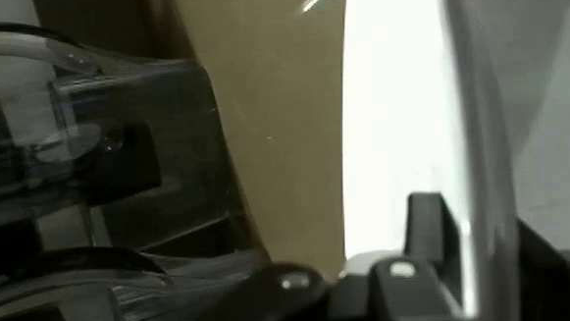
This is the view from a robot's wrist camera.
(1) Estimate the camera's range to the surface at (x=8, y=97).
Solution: around 22.8 in
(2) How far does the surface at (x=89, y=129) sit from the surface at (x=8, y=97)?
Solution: around 2.5 in
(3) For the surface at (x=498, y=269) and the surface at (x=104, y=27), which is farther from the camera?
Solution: the surface at (x=104, y=27)
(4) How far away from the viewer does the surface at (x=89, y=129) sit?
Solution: around 23.5 in
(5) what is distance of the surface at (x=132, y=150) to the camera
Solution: around 24.0 in
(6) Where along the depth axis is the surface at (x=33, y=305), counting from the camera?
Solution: around 20.5 in
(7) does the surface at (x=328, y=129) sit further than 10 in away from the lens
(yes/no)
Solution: yes
